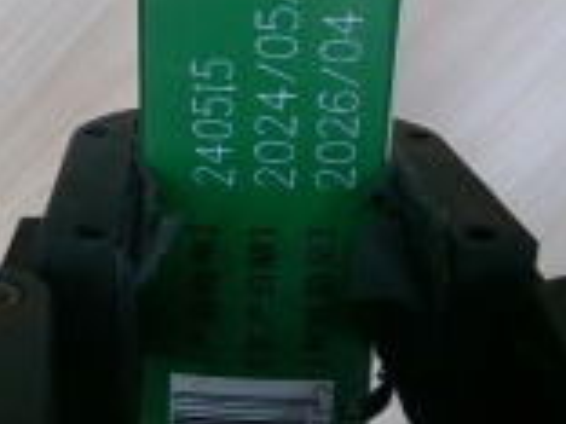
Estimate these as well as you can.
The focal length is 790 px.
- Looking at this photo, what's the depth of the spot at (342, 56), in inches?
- 3 in or so.
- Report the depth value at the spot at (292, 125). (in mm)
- It's 91 mm away.
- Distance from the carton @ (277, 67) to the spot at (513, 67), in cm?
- 27 cm
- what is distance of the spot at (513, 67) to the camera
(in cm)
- I'd estimate 34 cm.
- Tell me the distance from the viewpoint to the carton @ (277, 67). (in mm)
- Roughly 88 mm.
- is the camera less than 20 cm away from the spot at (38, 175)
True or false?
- false
